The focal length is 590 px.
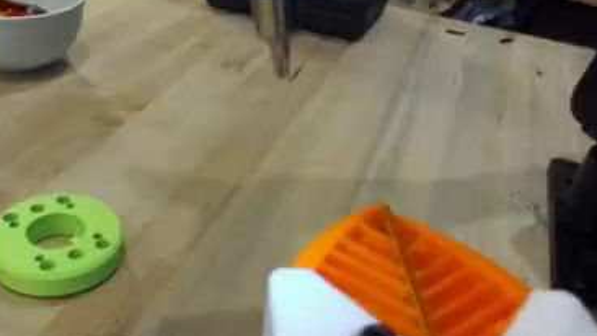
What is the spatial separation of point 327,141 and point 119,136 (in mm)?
195

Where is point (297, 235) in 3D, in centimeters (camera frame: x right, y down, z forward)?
(-0.1, 5.1, 44.8)

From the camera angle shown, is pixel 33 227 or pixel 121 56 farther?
pixel 121 56

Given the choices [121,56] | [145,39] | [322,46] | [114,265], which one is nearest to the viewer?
[114,265]

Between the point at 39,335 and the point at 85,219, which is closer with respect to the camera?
the point at 39,335

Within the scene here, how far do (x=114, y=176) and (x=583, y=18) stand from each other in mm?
1307

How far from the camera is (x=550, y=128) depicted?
2.202ft

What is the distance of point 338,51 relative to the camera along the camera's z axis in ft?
2.558

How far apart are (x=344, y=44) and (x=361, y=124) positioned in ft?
0.712

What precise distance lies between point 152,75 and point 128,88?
4.3cm

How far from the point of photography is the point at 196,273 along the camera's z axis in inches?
15.67

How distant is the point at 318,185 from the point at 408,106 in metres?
0.203

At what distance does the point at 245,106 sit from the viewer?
24.14 inches

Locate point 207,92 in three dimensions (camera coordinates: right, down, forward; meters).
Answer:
(-0.097, -0.080, 0.630)

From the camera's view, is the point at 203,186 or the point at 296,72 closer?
the point at 203,186

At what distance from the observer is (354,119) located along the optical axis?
0.622 m

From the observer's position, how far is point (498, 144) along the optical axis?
621 millimetres

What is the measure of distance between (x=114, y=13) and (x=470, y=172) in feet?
1.657

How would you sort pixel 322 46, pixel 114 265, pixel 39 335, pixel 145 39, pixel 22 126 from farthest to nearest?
1. pixel 322 46
2. pixel 145 39
3. pixel 22 126
4. pixel 114 265
5. pixel 39 335

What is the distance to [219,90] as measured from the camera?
0.638 meters

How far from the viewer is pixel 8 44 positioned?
0.557m

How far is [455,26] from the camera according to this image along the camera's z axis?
3.043 feet

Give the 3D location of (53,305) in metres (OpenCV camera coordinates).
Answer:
(-0.152, 0.085, 0.353)
